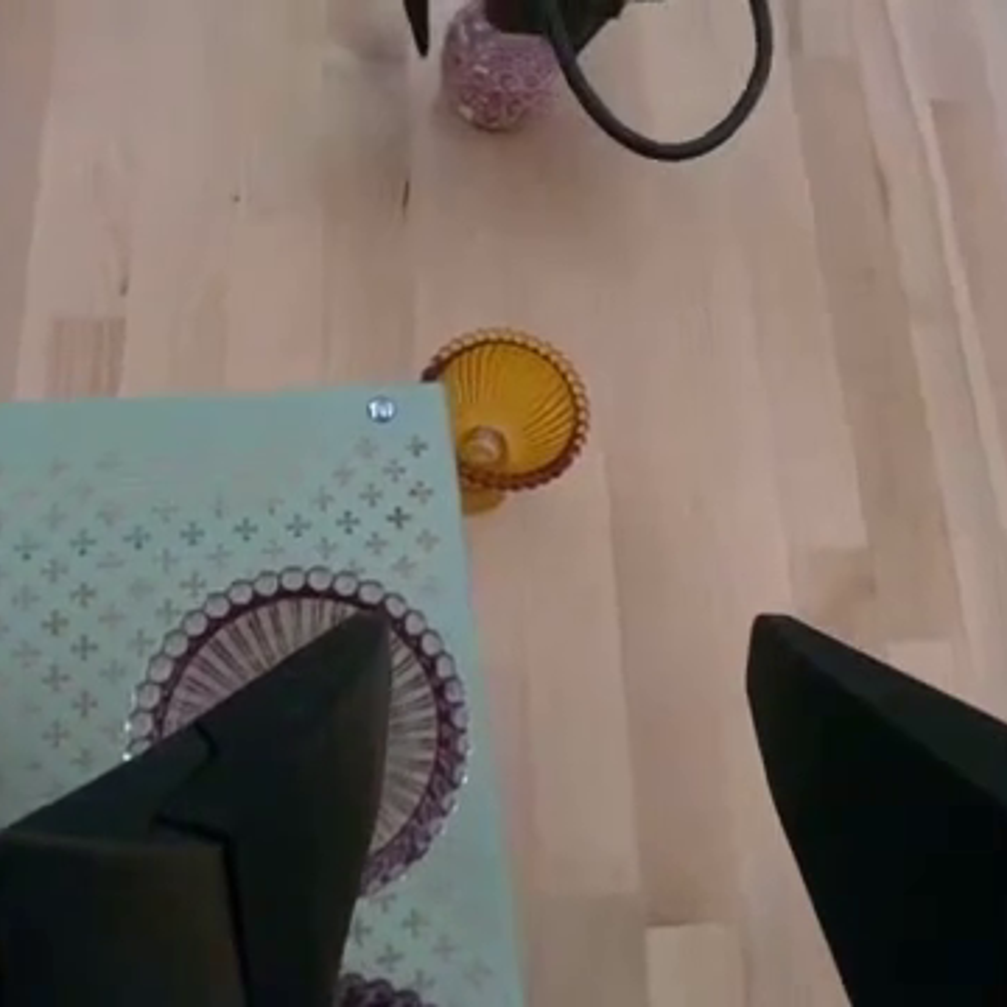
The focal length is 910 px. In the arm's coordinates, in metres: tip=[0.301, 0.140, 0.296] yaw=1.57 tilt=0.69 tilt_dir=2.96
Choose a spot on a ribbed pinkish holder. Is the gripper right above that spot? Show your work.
Ribbed pinkish holder: at (412, 734)
Spot straight below the gripper: (415, 753)
Offset right in the image ≈ -0.015 m
Offset up in the image ≈ -0.004 m
Image right, in the arm's axes = (cos(yaw), sin(yaw)) = (cos(1.57), sin(1.57)) = (0.001, 1.000)
Image up, in the arm's axes = (-sin(yaw), cos(yaw)) = (-1.000, 0.001)
Move = offset right * image right + offset up * image up = -0.015 * (0.001, 1.000) + (-0.004) * (-1.000, 0.001) = (0.004, -0.015) m
Goal = tip + move = (0.301, 0.140) + (0.004, -0.015) = (0.305, 0.125) m
Length of the move = sqrt(0.004^2 + (-0.015)^2) = 0.016 m
Lined up (within 0.02 m)? 0.016 < 0.02, so yes
